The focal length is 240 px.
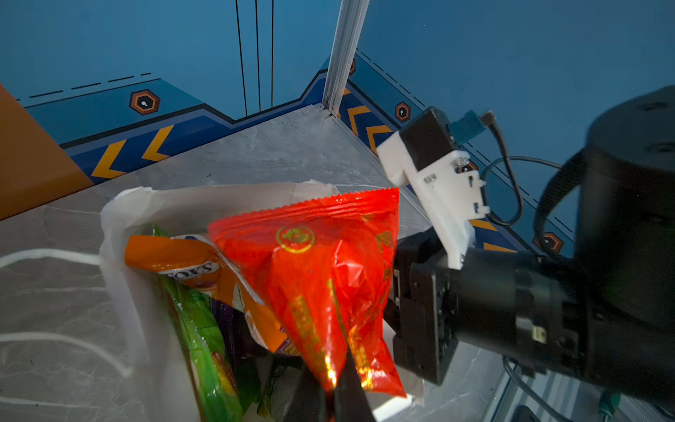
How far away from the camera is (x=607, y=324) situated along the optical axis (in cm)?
10.3

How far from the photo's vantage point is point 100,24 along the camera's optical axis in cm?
31.5

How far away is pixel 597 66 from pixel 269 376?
23.60 inches

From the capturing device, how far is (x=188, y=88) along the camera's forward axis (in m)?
0.45

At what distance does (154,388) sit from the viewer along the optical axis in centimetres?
13.3

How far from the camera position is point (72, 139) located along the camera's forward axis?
382 mm

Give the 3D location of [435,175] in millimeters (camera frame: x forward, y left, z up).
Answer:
(157, -71, 20)

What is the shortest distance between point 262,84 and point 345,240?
0.56 meters

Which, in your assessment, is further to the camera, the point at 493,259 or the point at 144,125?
the point at 144,125

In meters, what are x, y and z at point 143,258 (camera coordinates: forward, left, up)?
(0.164, 0.128, -0.033)

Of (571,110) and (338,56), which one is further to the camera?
(338,56)

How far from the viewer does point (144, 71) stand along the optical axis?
384mm

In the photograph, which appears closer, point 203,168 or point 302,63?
point 203,168

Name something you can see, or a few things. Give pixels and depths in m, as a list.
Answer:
- green packet (204, 340): 0.188 m
- red packet (310, 270): 0.074 m

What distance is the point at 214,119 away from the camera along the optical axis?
52.9cm

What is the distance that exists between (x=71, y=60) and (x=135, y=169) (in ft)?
0.68

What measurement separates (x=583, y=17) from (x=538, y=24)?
0.158 ft

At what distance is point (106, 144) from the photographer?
16.48 inches
